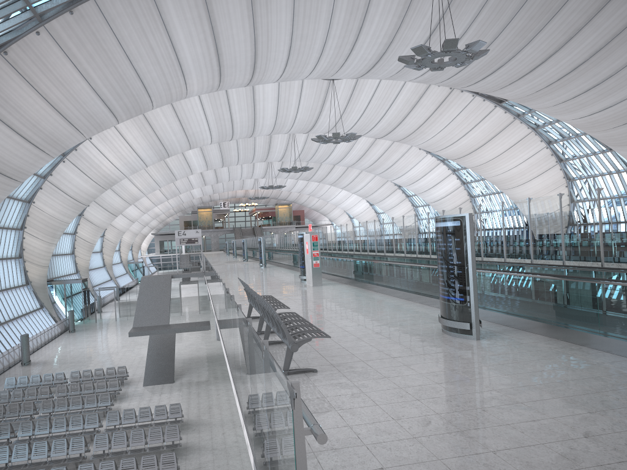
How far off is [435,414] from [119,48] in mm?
24873

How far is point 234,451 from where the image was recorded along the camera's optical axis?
680 inches

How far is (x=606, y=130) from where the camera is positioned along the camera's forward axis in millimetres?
37719

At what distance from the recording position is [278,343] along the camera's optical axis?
859 cm

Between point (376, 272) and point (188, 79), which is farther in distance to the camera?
point (188, 79)

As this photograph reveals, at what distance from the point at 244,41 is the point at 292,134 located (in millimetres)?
35348

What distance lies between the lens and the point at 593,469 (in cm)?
361

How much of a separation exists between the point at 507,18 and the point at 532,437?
96.6 feet

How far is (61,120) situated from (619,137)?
117 ft

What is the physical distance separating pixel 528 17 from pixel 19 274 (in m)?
40.0

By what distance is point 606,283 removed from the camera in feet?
22.5

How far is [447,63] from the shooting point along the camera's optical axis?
973 inches

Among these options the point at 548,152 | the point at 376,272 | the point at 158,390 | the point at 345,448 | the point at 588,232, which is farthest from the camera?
the point at 548,152

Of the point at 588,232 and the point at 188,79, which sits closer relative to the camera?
the point at 588,232

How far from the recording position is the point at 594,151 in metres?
46.3

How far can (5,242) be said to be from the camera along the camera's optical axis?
39965 mm

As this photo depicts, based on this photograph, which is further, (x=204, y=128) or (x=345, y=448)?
(x=204, y=128)

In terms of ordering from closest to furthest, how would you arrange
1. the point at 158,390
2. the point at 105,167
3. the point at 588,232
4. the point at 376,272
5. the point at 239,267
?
the point at 588,232, the point at 376,272, the point at 158,390, the point at 239,267, the point at 105,167

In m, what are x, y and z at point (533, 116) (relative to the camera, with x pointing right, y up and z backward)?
(19.01, 10.26, -47.03)

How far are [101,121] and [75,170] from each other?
14.9 m

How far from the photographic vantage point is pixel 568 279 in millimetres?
7574

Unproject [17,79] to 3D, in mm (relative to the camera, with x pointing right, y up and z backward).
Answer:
(-13087, 6862, -24004)

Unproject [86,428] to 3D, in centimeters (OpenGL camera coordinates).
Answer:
(-792, -677, -1897)
